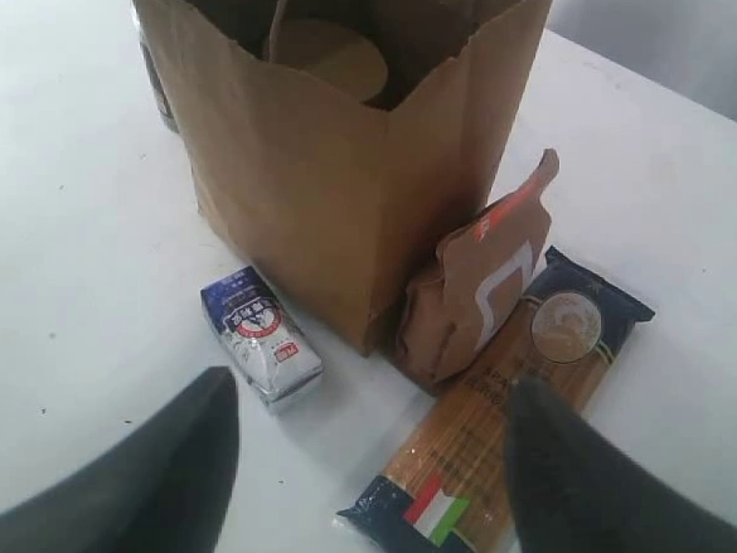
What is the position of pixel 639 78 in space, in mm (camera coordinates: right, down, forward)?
(303, -221, 690)

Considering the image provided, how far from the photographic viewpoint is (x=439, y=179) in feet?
1.218

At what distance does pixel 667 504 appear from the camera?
7.7 cm

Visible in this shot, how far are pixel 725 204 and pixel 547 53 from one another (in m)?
0.261

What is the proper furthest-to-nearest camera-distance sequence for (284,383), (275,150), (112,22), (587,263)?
(112,22) > (587,263) > (284,383) > (275,150)

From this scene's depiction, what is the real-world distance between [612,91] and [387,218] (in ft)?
1.462

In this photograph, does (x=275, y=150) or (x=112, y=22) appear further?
(x=112, y=22)

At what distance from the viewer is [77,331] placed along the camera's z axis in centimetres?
50.0

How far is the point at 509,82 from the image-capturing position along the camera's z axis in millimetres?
359

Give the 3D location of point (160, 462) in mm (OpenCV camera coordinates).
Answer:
(-27, 24, 82)

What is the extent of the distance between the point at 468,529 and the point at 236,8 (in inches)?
15.27

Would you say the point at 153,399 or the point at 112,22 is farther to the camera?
the point at 112,22

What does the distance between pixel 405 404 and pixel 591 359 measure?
0.144m

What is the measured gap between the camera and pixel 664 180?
60.6 cm

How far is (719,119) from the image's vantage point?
0.657 meters

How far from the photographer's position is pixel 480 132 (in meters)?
0.374

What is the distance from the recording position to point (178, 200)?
57.8 centimetres
